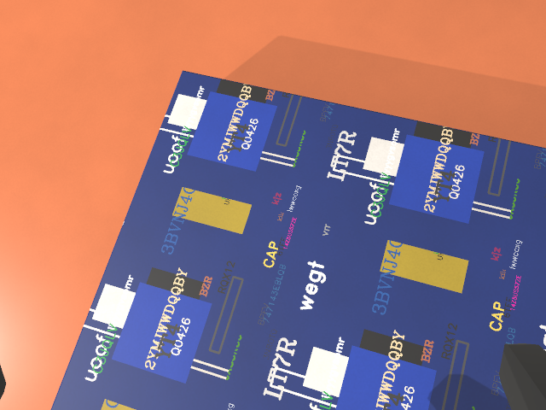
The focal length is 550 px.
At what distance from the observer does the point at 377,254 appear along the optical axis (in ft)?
0.715

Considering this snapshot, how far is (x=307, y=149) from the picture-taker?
0.774ft

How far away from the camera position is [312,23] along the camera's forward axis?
287mm

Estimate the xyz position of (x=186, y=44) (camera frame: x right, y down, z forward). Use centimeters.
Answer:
(-4.6, -8.6, 29.5)

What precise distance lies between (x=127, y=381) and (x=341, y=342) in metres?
0.086

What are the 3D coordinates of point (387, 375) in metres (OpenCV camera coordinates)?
(0.043, 0.064, 0.204)

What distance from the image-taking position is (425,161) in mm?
226

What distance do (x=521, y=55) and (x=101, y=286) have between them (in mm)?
224

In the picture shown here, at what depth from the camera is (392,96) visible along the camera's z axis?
268mm

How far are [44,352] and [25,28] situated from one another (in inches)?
7.09

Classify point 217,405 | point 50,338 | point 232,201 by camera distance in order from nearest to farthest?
point 217,405 → point 232,201 → point 50,338

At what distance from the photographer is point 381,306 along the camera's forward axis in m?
0.212

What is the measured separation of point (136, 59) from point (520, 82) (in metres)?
0.198

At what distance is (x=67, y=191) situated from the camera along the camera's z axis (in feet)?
0.915

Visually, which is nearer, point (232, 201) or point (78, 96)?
point (232, 201)

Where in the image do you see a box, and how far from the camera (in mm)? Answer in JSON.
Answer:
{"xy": [338, 261], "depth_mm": 219}

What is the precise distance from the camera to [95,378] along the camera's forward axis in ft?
0.723

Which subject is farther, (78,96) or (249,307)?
(78,96)
